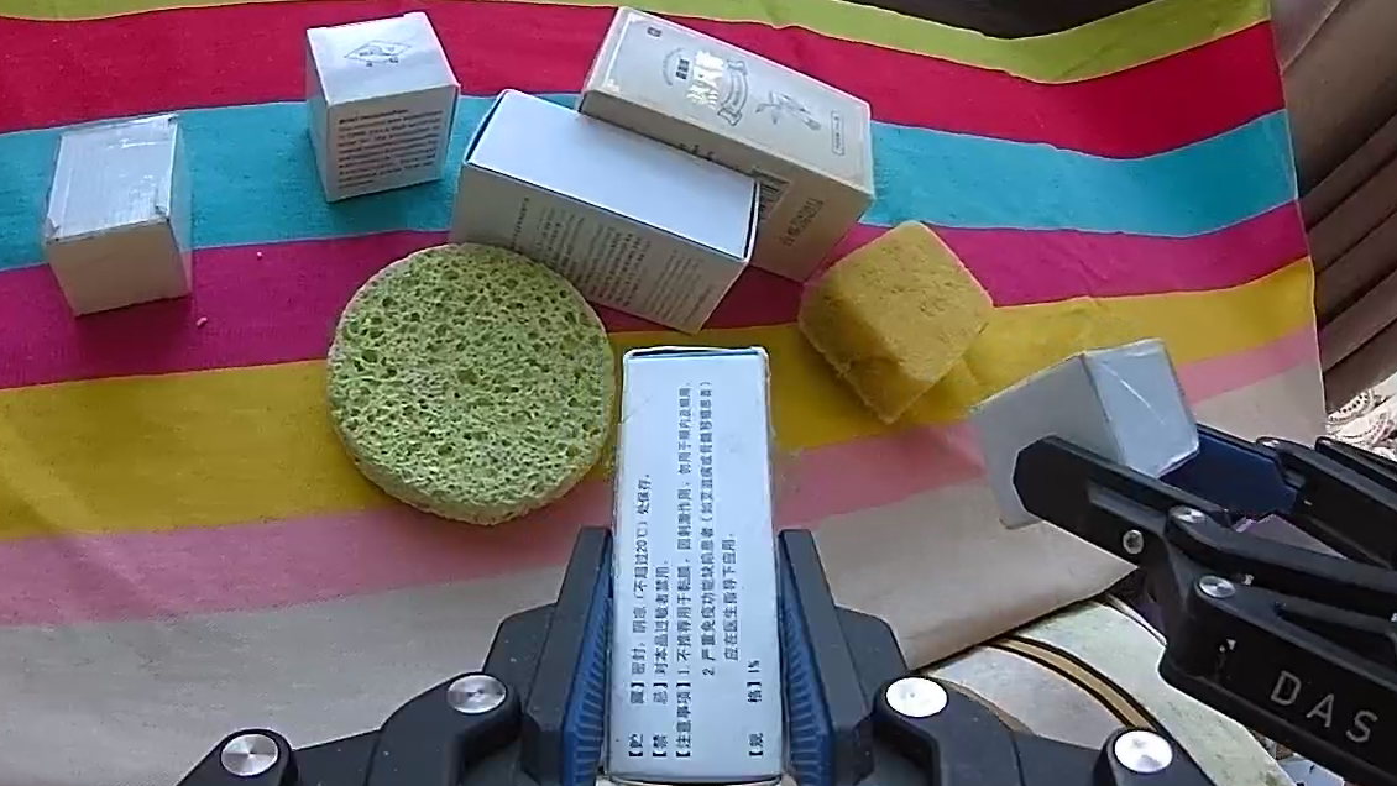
Would rotating the camera to the left push the round green sponge @ (471, 362) further from the centre of view? Answer: no
When pixel columns are numbered from the left, which object has the smaller column index, the round green sponge @ (471, 362) or the yellow sponge @ (898, 313)? Answer: the round green sponge
